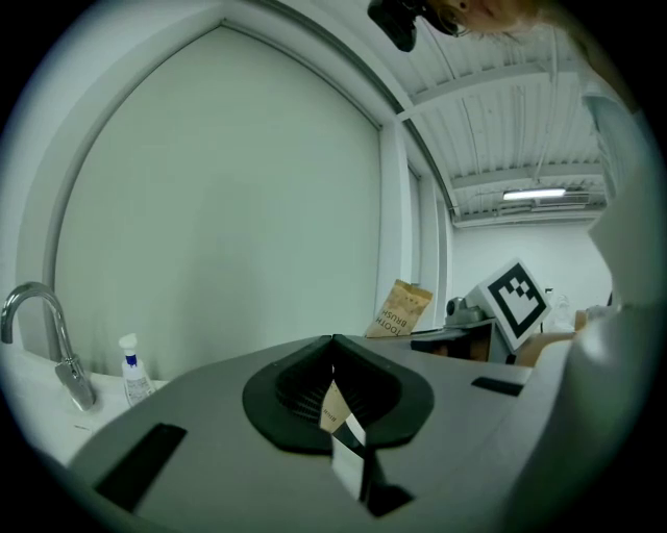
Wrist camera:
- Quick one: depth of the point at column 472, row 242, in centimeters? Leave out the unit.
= 262.6
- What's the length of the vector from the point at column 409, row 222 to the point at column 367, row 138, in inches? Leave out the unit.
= 28.1
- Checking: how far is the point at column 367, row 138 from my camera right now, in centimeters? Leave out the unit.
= 99.4
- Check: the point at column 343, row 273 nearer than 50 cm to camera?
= No.
